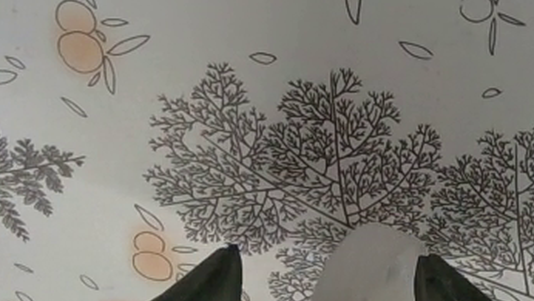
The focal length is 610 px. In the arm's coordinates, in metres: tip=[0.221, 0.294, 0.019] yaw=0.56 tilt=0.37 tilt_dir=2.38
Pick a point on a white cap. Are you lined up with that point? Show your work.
White cap: pixel (368, 290)
Where the gripper would land: (327, 267)
Gap right in the picture: about 0.010 m
Gap up in the picture: about 0.001 m
Picture right, in the arm's axes = (cos(yaw), sin(yaw)) = (cos(0.56), sin(0.56)) = (0.847, 0.531)
Picture up, in the arm's axes = (-sin(yaw), cos(yaw)) = (-0.531, 0.847)
Move = gap right * picture right + gap up * picture up = 0.010 * (0.847, 0.531) + 0.001 * (-0.531, 0.847) = (0.008, 0.006) m
Target = tip + move = (0.221, 0.294) + (0.008, 0.006) = (0.229, 0.300) m
Length of the move = sqrt(0.008^2 + 0.006^2) = 0.010 m
Lined up (within 0.02 m)? 0.010 < 0.02, so yes
